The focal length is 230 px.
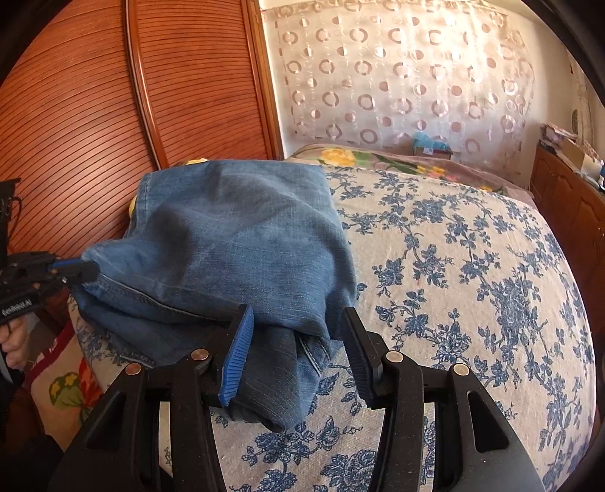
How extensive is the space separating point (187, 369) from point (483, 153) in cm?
220.4

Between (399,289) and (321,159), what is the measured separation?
45.09 inches

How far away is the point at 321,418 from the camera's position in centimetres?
11.8

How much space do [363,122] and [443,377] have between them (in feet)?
6.985

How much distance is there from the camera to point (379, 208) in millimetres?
289

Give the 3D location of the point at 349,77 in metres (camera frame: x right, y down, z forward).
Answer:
(0.450, -1.473, 1.536)

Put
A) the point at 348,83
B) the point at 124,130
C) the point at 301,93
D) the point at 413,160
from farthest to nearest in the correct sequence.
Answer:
the point at 301,93 > the point at 348,83 > the point at 413,160 > the point at 124,130

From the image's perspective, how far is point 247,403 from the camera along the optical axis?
10.1cm

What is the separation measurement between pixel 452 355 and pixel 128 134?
3.329ft

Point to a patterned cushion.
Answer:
[64, 390]

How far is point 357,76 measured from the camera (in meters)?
1.498

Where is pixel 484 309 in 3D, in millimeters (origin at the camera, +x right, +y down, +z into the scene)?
(165, 51, 149)

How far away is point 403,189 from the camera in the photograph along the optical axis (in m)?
0.321

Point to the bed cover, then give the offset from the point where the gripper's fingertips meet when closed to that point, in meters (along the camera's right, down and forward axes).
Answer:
[473, 265], offset (0.181, -0.022, 0.059)

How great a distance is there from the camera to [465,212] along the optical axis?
10.20 inches

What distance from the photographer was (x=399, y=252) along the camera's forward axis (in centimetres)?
22.1

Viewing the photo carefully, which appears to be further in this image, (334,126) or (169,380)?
(334,126)

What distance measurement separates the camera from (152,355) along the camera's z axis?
138 millimetres

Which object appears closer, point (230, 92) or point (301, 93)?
point (230, 92)
